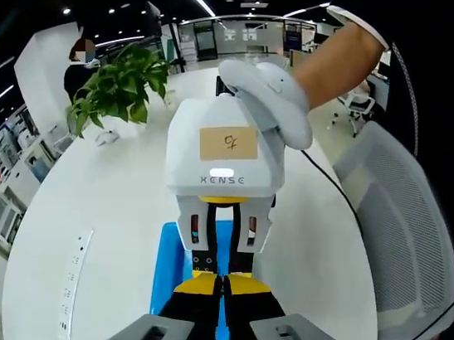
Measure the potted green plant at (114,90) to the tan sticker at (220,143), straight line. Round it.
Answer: 0.50 m
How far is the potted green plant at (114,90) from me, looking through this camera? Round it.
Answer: 0.37 m
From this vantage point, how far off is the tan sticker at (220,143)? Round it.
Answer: 0.07 m
